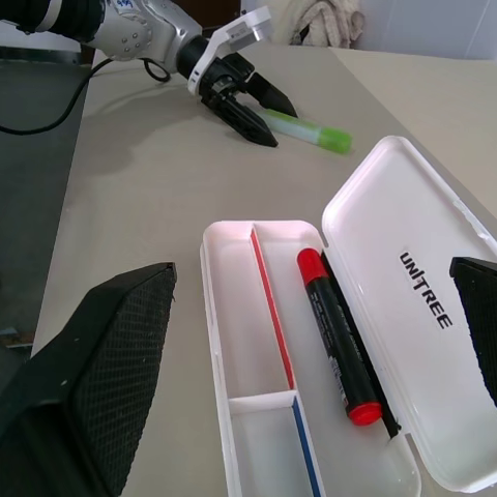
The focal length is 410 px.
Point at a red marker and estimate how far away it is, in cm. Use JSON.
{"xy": [357, 396], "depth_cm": 21.1}
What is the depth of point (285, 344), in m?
0.238
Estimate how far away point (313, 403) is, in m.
0.227
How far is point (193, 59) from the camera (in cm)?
43.3
